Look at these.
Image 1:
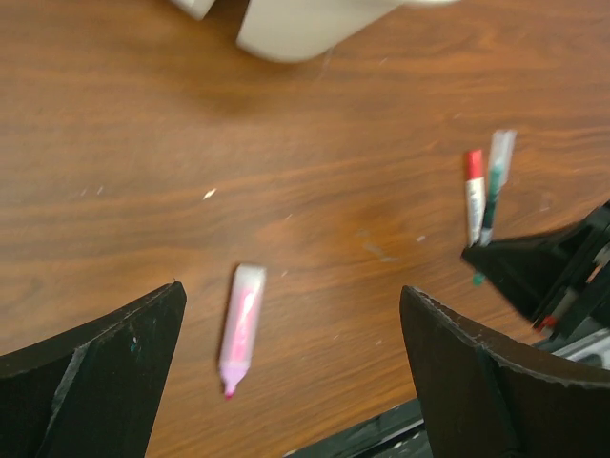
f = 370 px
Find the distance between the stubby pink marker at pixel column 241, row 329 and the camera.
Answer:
About 0.280 metres.
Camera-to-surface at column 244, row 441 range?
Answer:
About 0.298 metres.
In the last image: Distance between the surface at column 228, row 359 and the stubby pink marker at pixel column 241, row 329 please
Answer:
About 0.024 metres.
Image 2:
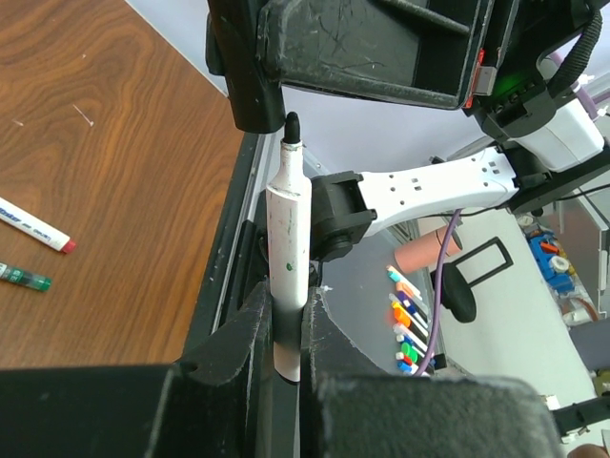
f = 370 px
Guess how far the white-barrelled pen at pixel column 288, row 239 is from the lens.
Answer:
About 0.106 metres.
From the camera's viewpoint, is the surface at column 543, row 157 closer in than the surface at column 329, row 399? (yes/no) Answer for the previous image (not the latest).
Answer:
No.
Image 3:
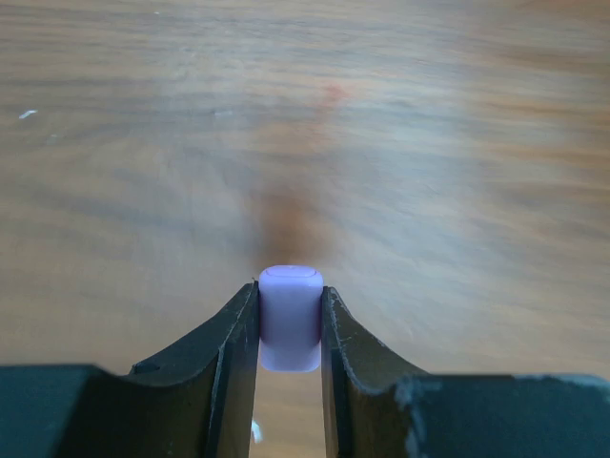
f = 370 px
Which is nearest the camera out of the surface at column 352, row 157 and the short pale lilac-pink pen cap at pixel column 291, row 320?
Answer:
The short pale lilac-pink pen cap at pixel column 291, row 320.
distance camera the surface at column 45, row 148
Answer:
About 0.178 metres.
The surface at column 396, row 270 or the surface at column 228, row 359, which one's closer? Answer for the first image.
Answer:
The surface at column 228, row 359.
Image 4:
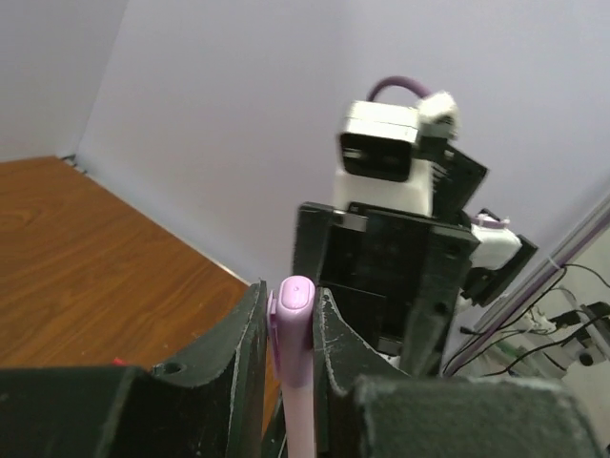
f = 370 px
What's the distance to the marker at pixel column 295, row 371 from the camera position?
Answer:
About 0.144 metres.
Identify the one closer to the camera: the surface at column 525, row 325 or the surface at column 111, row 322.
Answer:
The surface at column 111, row 322.
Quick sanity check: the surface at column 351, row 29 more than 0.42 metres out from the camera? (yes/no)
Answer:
Yes.
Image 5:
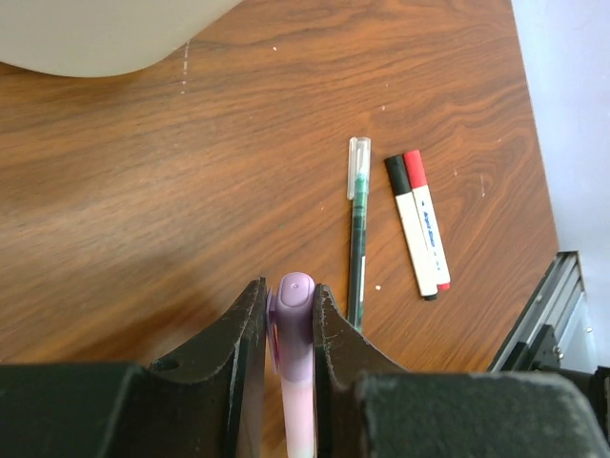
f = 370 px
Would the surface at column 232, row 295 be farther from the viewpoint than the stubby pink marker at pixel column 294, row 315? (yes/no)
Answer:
Yes.
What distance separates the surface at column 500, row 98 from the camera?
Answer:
About 0.459 metres.
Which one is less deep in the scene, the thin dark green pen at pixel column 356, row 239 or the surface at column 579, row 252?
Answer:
The thin dark green pen at pixel column 356, row 239.
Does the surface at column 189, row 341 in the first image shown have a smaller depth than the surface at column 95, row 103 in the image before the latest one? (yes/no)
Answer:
Yes.
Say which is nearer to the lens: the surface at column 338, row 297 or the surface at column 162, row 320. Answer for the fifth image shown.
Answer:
The surface at column 162, row 320.
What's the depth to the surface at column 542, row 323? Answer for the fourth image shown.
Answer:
About 0.894 metres.
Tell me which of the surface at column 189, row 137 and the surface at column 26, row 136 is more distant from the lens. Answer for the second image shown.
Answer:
The surface at column 189, row 137.
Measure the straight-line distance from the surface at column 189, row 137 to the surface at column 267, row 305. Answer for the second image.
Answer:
About 0.405 metres.
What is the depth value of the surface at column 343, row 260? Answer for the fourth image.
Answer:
About 0.222 metres.
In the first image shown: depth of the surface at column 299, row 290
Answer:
About 0.316 metres.
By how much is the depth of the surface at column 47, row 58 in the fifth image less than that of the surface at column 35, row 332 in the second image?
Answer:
0.134 metres.
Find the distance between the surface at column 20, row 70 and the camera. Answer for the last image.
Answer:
About 0.138 metres.
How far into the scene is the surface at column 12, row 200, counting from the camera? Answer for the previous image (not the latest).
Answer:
About 0.664 metres.
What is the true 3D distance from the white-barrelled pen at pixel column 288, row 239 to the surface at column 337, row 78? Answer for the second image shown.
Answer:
About 0.044 metres.
